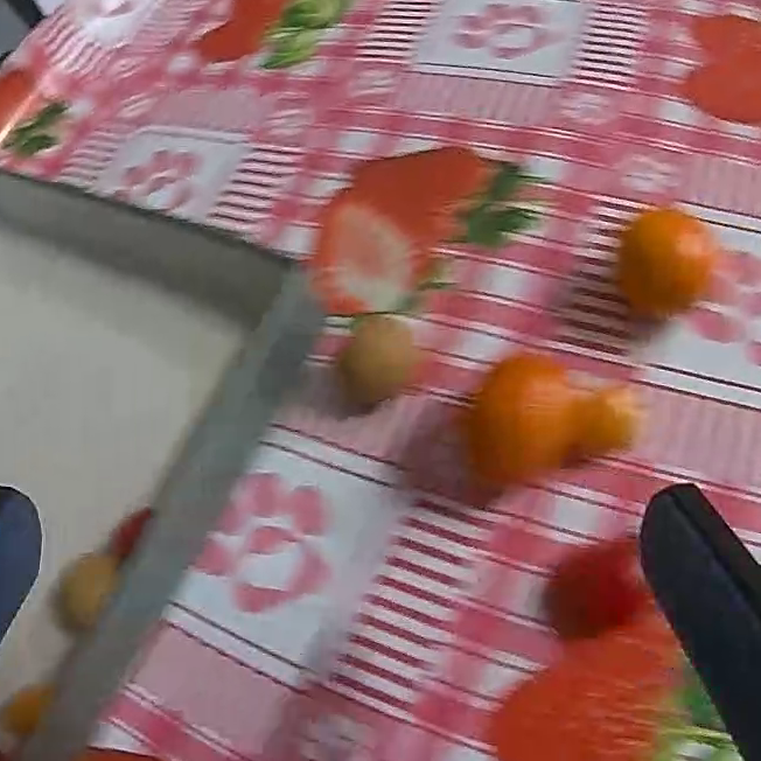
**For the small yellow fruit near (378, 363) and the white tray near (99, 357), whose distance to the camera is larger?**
The white tray is further away.

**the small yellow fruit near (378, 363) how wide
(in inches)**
Maybe 1.0 inches.

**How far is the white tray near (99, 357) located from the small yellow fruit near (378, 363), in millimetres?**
approx 118 millimetres

